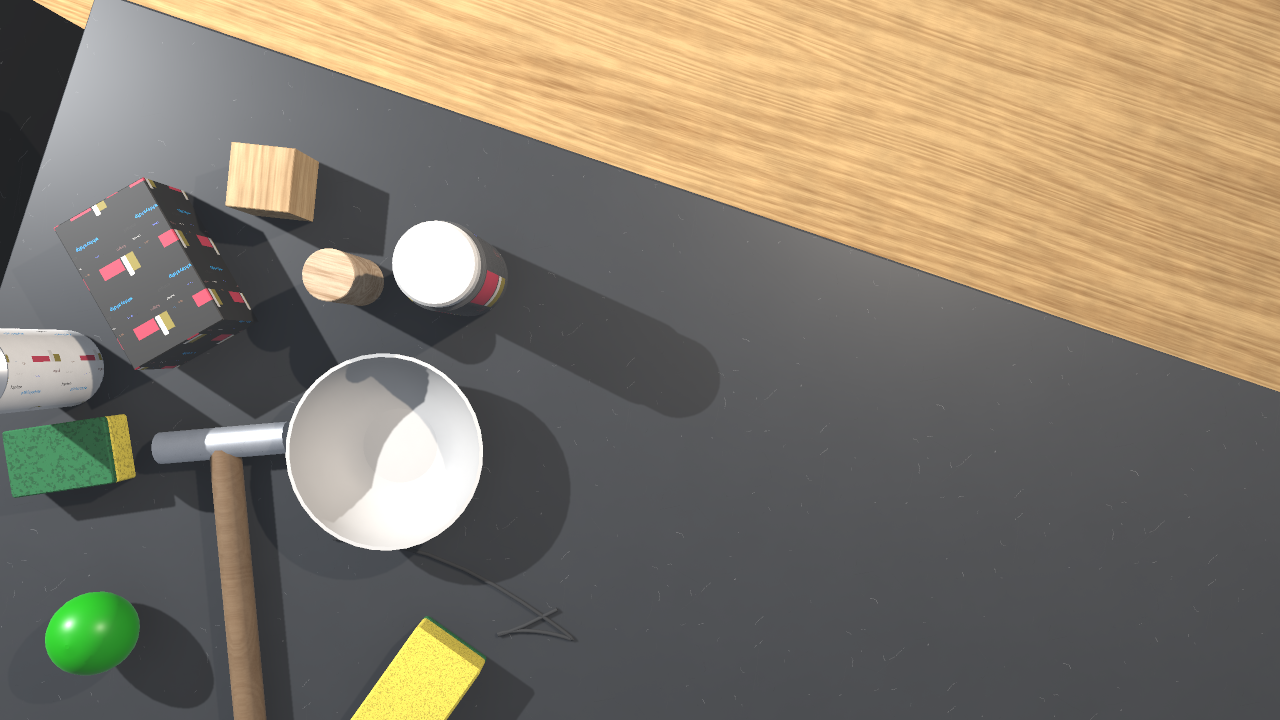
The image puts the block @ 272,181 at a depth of 27.5 inches.
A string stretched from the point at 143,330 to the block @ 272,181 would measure 6.1 inches.
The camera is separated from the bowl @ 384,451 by 29.5 inches.
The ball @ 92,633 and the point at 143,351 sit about 9.1 inches from each other.
